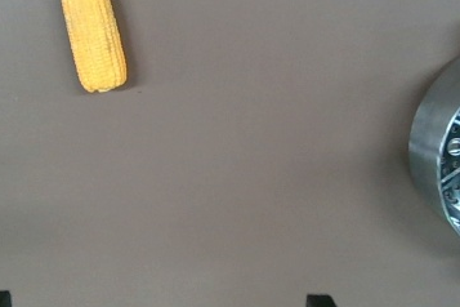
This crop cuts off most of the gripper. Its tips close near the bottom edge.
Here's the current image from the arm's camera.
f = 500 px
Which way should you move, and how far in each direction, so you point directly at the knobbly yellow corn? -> 0.089 meters left and 0.107 meters up
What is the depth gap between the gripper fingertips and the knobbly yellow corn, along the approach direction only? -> about 0.356 meters
